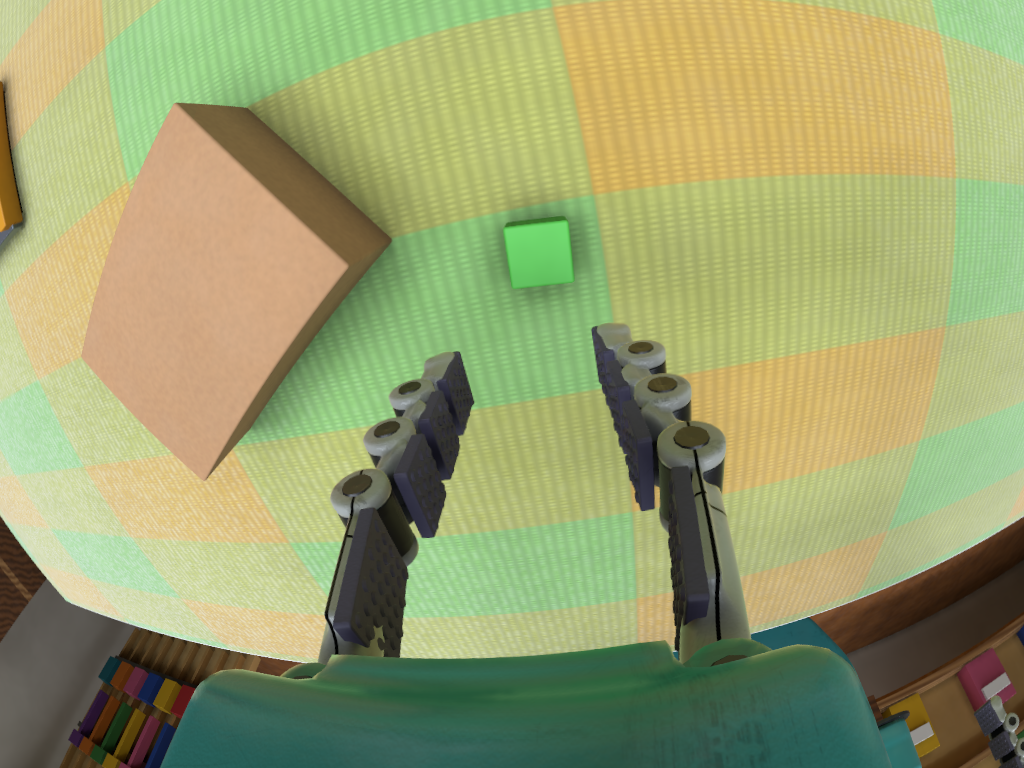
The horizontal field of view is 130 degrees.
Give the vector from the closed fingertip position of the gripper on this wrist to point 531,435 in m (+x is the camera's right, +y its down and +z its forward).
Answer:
(0.009, 0.037, 0.190)

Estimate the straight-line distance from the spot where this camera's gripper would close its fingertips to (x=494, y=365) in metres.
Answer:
0.166

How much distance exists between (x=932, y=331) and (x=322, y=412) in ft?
1.749

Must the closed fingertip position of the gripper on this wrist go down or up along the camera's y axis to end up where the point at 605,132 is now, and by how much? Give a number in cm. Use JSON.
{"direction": "up", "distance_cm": 15.3}

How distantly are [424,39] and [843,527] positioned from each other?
57.5cm

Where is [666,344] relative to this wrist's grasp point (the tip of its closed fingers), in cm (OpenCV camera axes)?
(10.1, -2.9, 15.1)

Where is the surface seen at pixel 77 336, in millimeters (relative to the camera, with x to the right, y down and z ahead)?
(-458, -50, 318)

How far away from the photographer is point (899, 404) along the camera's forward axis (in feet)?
1.021

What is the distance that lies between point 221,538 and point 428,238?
42.5 cm

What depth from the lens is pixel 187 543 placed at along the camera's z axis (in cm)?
44.7

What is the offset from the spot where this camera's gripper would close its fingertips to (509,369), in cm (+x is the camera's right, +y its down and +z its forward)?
(-0.8, -1.2, 16.6)

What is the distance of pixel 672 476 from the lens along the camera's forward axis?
8.2 cm

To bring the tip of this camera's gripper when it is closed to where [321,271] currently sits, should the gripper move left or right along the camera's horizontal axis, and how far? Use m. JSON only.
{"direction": "left", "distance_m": 0.102}

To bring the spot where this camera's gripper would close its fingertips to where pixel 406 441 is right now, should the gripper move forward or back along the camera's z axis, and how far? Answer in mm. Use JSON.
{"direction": "back", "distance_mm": 33}

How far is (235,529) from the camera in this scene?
420 millimetres

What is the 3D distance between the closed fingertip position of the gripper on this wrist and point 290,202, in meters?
0.162

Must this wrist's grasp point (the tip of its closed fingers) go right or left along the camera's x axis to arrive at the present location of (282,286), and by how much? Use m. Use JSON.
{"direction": "left", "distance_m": 0.127}

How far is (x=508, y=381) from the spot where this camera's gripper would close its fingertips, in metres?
0.170

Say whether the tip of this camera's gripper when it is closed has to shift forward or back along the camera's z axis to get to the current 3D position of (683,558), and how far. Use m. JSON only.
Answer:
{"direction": "back", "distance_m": 0.085}

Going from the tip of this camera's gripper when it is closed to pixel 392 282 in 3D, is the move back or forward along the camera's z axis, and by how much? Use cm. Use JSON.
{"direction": "forward", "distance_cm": 14.0}
